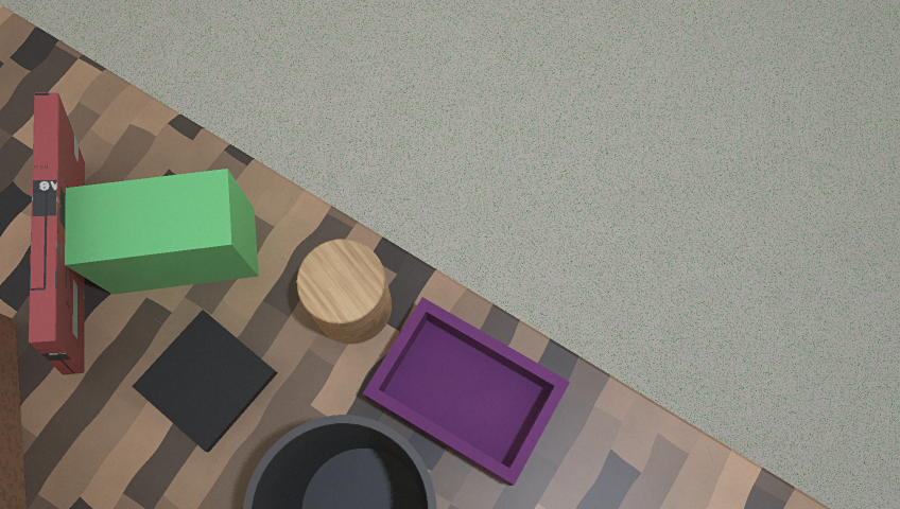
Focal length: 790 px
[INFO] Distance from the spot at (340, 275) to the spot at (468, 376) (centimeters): 10.3
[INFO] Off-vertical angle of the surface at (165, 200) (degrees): 90
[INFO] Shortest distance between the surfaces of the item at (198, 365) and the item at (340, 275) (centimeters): 3.7
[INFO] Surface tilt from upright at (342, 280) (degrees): 90
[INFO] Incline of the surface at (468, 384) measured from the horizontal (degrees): 0
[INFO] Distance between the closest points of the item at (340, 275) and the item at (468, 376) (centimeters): 1.5
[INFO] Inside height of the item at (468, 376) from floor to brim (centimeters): 2.5
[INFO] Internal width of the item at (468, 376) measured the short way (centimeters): 5.3
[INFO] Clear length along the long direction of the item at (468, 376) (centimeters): 8.6
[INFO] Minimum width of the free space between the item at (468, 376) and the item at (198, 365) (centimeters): 5.8
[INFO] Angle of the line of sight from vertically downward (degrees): 17
